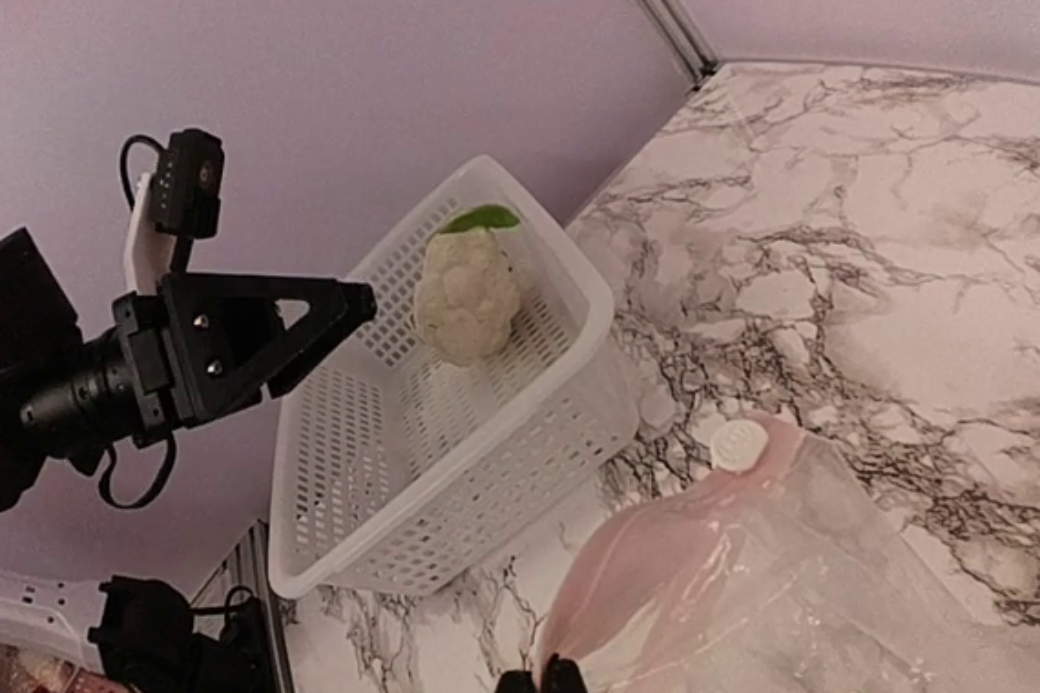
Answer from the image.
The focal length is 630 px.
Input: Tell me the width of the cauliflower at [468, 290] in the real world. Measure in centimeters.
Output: 8.0 cm
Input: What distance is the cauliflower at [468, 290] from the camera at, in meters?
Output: 0.453 m
